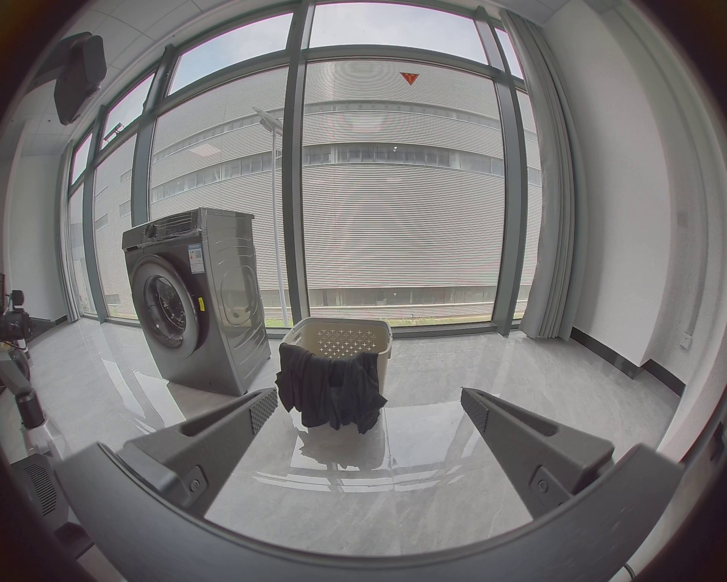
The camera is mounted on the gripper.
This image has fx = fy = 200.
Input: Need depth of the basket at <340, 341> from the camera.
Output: 0.864 m
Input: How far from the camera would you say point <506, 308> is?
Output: 1.261 m
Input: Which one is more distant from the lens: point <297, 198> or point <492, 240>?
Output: point <492, 240>
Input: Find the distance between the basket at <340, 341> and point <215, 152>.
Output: 1.568 m
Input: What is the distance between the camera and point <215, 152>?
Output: 1.021 m
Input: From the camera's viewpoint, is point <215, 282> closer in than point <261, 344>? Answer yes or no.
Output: yes
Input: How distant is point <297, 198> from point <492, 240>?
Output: 1.366 m
